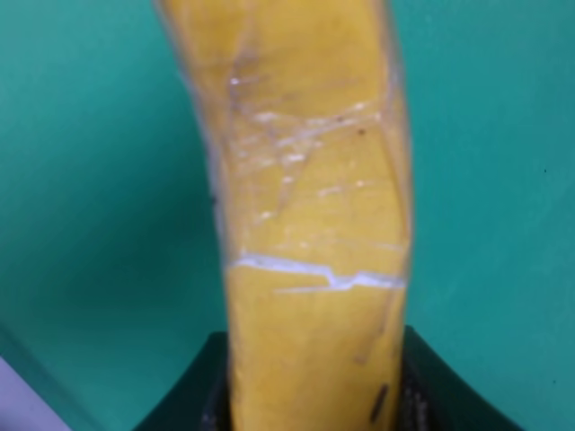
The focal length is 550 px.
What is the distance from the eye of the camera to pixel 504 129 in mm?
305

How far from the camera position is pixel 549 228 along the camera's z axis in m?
0.31

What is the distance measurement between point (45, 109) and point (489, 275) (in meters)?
0.26

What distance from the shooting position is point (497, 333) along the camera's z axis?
32.0 cm

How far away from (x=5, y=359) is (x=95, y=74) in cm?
16.5

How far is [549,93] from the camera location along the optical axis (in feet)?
1.00

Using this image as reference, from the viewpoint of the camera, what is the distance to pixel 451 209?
309 millimetres

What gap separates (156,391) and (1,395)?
0.282ft

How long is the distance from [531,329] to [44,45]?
310mm

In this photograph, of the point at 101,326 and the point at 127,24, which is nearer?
the point at 127,24

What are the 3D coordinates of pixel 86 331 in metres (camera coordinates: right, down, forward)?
(-0.113, 0.064, 0.307)

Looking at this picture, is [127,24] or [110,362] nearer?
[127,24]

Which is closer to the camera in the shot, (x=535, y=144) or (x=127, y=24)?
(x=127, y=24)

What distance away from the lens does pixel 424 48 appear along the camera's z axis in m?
0.30

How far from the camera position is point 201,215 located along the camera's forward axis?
11.88 inches

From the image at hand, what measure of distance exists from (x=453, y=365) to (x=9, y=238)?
10.17 inches

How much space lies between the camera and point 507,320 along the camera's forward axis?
12.56 inches

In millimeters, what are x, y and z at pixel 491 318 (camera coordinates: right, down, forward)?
(117, 59, 319)

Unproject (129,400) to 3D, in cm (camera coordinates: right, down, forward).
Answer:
(-9.1, 10.4, 31.4)

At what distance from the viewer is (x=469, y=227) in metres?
0.31

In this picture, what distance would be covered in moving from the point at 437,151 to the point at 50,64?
21.1 centimetres
